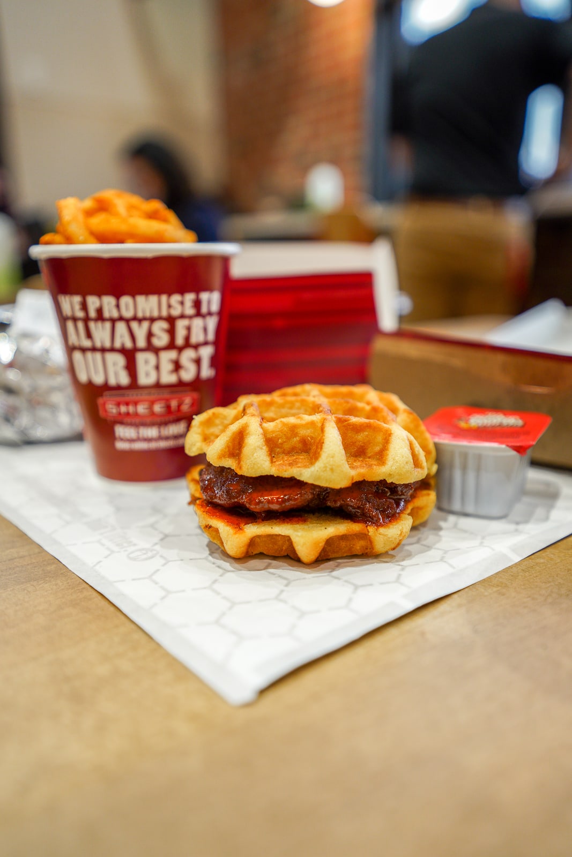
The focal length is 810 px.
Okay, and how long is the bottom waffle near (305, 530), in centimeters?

roughly 8.3 cm

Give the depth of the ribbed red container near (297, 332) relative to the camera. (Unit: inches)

roughly 17.4 in

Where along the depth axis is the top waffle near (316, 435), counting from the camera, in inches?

roughly 12.3 in

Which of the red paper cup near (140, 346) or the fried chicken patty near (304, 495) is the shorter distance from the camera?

the fried chicken patty

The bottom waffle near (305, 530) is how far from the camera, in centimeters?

roughly 29.6 cm

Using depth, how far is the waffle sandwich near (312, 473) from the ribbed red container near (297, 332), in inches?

roughly 6.6 in

